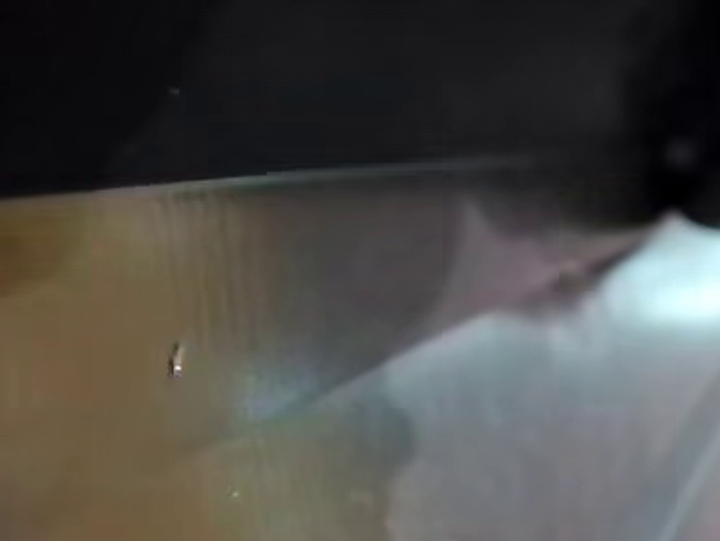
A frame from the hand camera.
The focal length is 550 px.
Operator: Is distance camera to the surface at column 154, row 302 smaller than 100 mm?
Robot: yep
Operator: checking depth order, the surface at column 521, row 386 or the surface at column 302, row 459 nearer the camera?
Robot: the surface at column 302, row 459
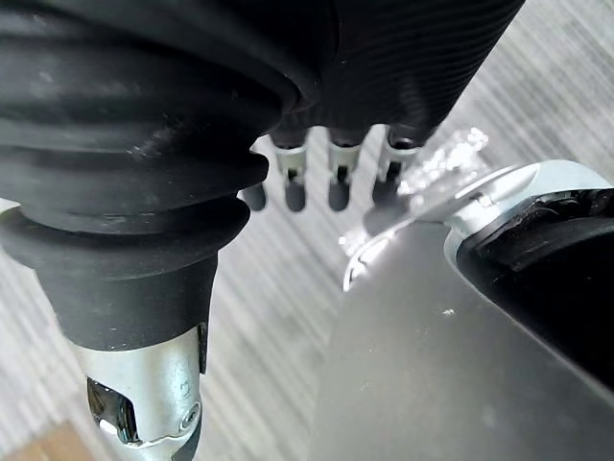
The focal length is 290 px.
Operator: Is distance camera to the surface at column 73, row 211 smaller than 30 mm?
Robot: nope
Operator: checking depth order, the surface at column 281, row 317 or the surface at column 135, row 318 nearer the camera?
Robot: the surface at column 135, row 318
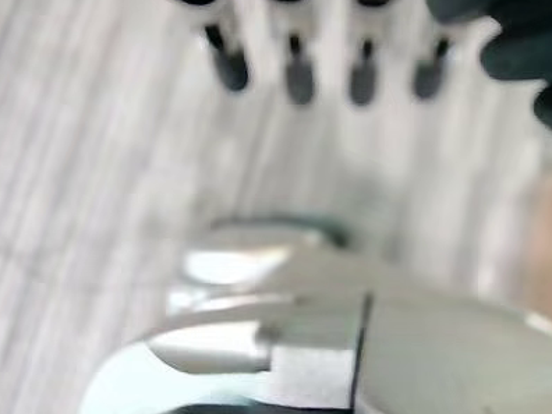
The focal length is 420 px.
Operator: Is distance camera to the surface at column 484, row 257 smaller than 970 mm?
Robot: yep
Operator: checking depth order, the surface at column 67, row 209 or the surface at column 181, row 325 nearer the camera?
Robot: the surface at column 181, row 325
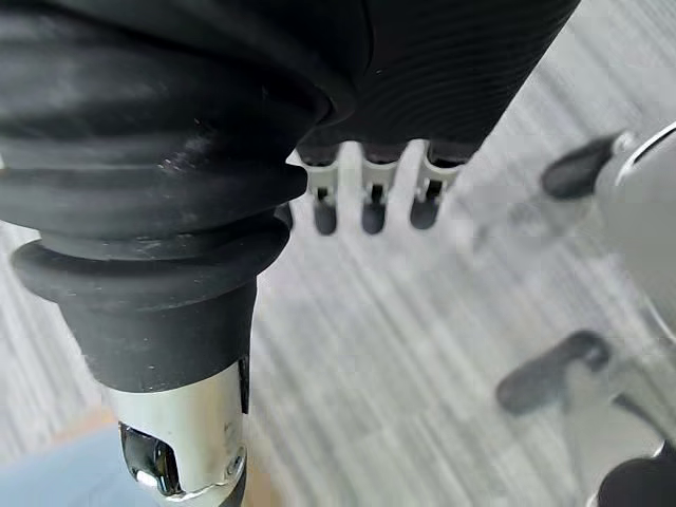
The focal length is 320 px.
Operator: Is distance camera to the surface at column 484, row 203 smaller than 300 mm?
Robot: nope
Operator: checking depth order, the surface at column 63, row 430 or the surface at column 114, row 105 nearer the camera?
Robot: the surface at column 114, row 105
